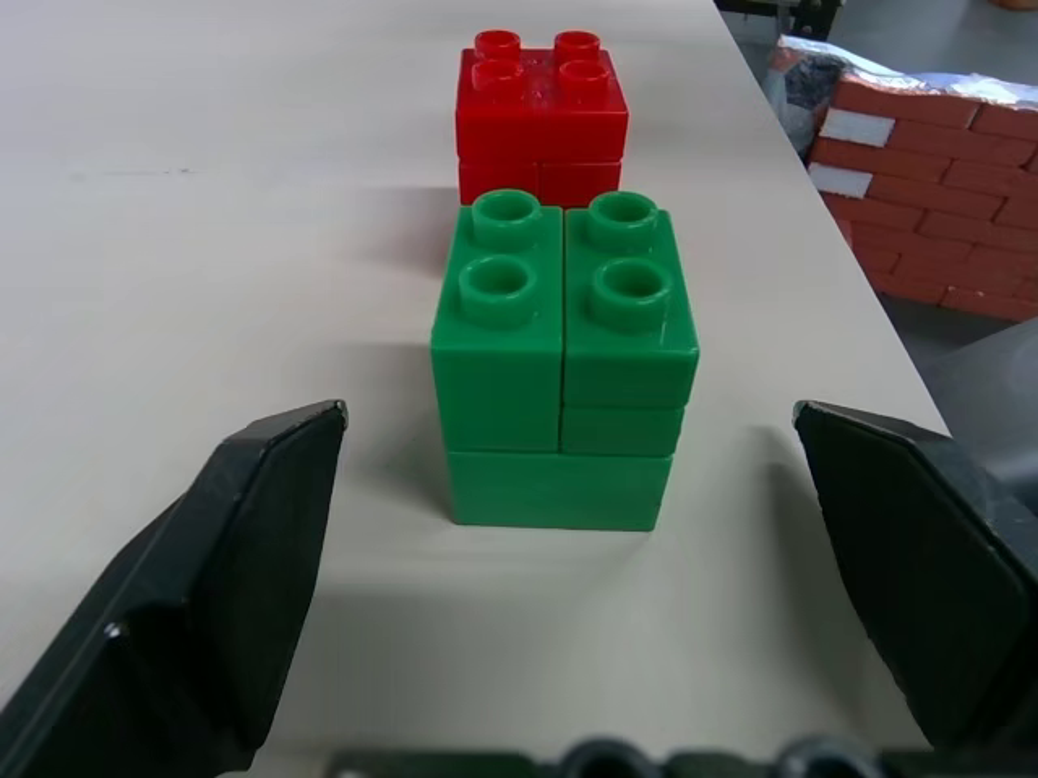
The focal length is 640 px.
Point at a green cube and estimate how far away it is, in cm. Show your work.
Position in the image: (498, 315)
Edge pixels: (435, 320), (561, 320)
Size in the image = 561 − 435 = 126 px
Real size ≈ 1.5 cm
Depth = focal length × real size / size in the image = 640 × 1.5 / 126 = 7.6 cm
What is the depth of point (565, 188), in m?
0.12
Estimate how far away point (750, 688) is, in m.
0.08
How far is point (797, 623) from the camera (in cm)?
8.8
